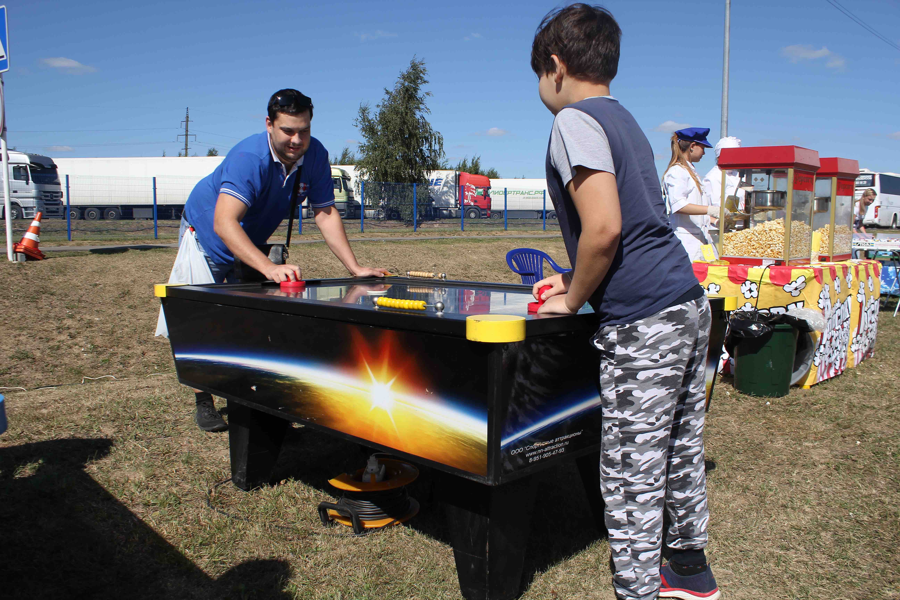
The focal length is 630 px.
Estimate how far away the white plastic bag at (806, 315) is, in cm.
466.4
